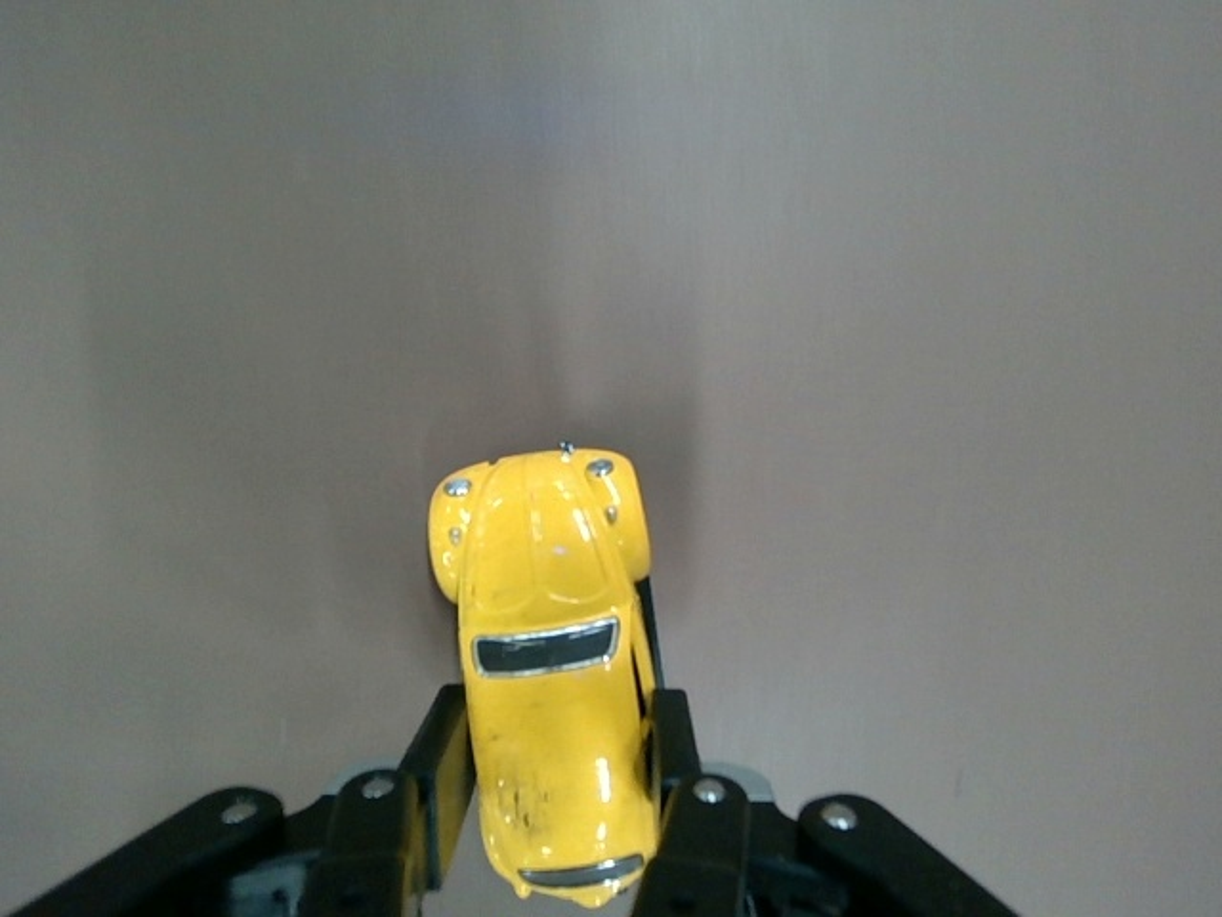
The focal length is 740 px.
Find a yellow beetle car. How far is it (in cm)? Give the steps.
Position in the image: (537, 535)
Opposite edges: (466, 696), (653, 661)
Apparent size = √((653 - 466)² + (696 - 661)²) = 190 px
True size ≈ 3.8 cm
Depth = focal length · true size / apparent size = 740 · 3.8 / 190 = 14.8 cm
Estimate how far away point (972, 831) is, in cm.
18.4
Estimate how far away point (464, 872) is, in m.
0.178
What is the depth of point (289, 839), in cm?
11.1
